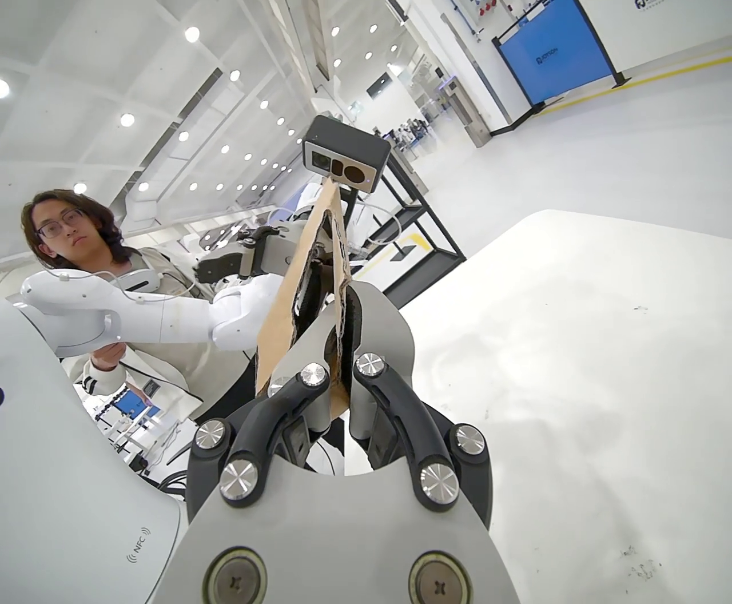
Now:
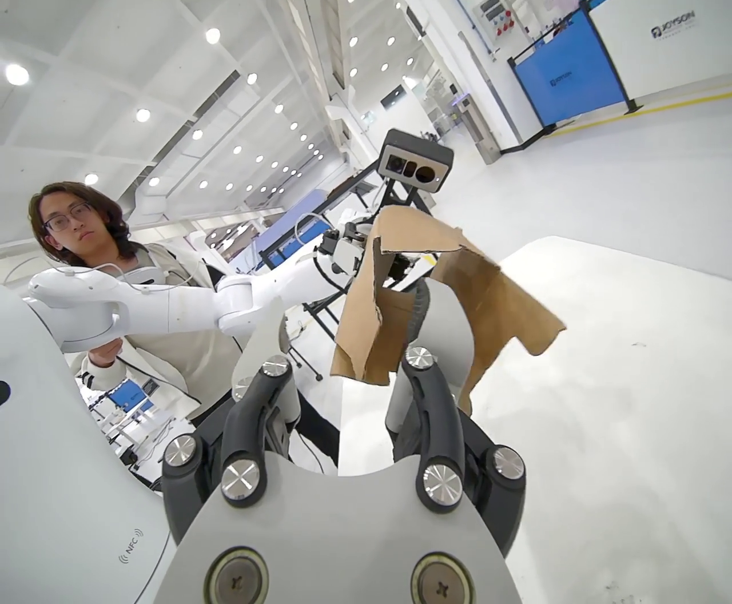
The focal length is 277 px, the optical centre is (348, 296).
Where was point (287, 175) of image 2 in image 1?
[277, 171]
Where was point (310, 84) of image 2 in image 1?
[294, 77]
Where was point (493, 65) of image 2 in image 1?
[478, 46]
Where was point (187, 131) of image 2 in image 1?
[173, 133]
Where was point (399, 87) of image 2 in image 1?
[384, 74]
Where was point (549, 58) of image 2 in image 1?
[533, 35]
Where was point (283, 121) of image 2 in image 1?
[269, 117]
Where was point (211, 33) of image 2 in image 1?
[190, 32]
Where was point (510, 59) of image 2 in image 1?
[494, 39]
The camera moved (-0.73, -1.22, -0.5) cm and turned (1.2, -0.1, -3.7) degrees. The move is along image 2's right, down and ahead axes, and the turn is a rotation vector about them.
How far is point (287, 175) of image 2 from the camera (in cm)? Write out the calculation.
Match in image 1: (277, 171)
Lens distortion: small
Corrected for the turn = (277, 171) rotated by (-1.2, 0.1, 3.7) degrees = (286, 174)
Shift in x = 286 − 287 = -1 px, too small to triangulate
Depth ≈ 561.3 cm
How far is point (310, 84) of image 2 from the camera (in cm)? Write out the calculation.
Match in image 1: (294, 77)
Lens distortion: too large to triangulate
Depth ≈ 517.1 cm
